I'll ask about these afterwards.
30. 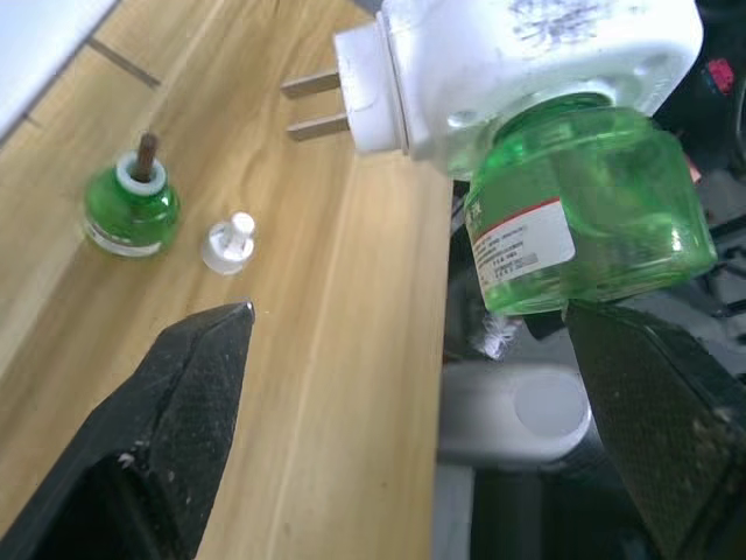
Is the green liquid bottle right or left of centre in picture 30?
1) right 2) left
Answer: 1
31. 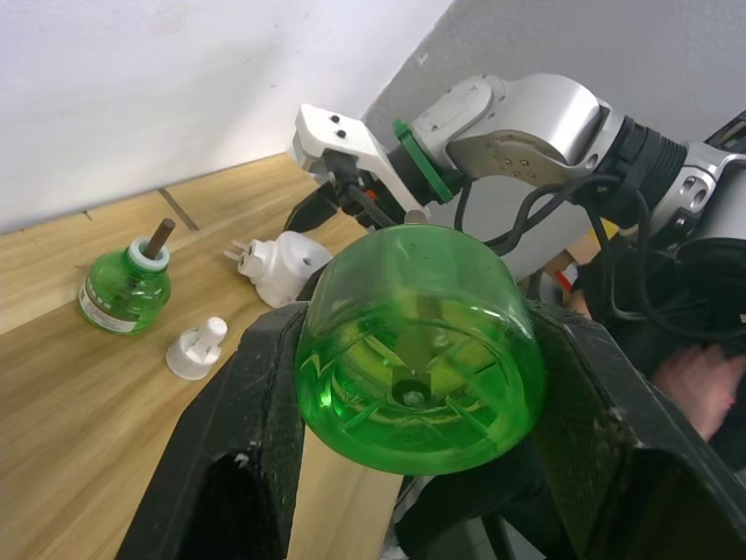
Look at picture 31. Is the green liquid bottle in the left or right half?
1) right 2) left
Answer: 2
